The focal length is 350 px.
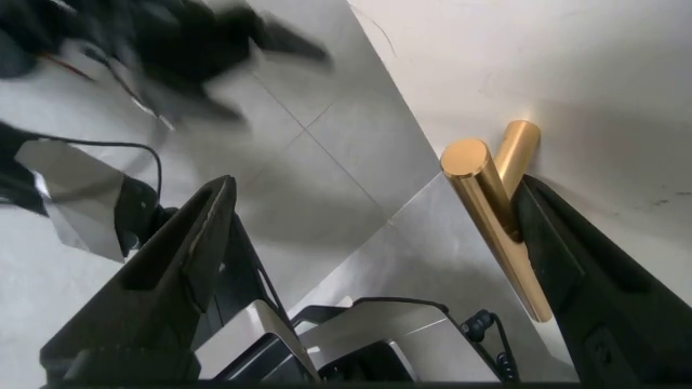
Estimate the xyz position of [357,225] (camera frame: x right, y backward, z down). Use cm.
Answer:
(2.8, -88.0, 8.0)

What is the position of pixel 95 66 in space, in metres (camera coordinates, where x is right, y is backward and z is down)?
(-0.345, -0.484, -0.174)

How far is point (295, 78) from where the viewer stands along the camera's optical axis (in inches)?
23.18

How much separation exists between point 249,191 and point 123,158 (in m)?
0.22

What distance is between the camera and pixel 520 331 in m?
0.66

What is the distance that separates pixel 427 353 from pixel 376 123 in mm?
425

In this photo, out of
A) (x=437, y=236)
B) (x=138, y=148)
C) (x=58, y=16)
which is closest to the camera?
(x=58, y=16)

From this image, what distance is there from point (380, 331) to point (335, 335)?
0.276ft

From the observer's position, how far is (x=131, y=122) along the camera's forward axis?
0.55 m

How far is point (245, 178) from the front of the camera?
0.68 metres

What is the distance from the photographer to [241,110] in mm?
594

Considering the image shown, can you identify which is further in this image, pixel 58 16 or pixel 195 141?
pixel 195 141

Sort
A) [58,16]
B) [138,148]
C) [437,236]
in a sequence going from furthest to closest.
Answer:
1. [437,236]
2. [138,148]
3. [58,16]

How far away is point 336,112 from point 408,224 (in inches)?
14.62

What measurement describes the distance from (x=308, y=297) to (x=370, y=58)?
0.66 meters

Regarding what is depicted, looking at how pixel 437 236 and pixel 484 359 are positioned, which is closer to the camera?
pixel 484 359

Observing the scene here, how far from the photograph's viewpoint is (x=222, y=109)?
58.2cm

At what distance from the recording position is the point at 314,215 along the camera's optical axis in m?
0.81

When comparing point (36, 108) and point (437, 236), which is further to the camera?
point (437, 236)

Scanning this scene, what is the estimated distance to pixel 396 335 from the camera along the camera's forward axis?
55.8 centimetres

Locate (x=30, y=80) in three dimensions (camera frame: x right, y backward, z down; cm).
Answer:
(-42.6, -47.4, -15.2)

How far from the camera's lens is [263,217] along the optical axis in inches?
29.74

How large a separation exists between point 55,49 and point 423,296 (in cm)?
77.4
